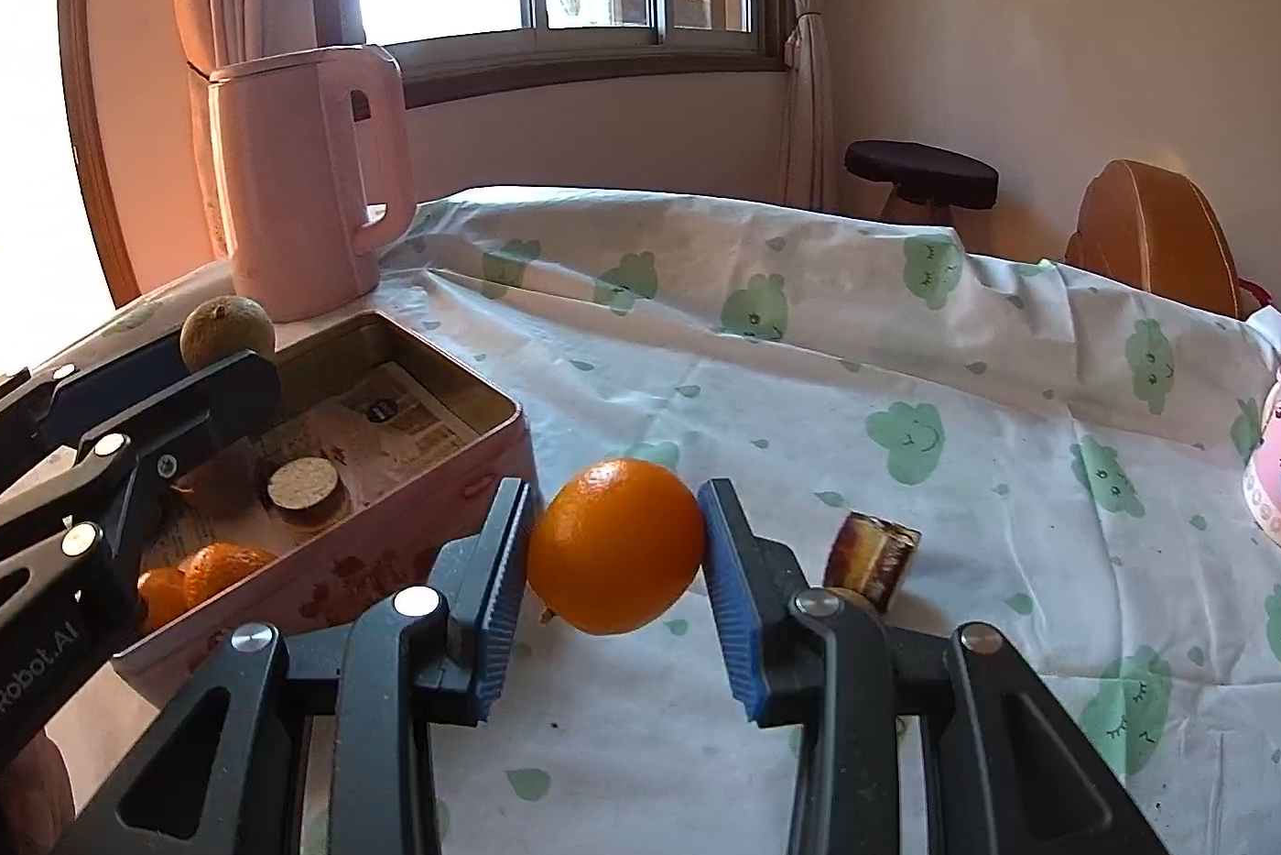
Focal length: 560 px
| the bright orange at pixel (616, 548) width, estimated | 3 centimeters |
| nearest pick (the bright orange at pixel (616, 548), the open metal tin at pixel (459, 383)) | The bright orange |
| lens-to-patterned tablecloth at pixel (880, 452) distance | 25 centimeters |
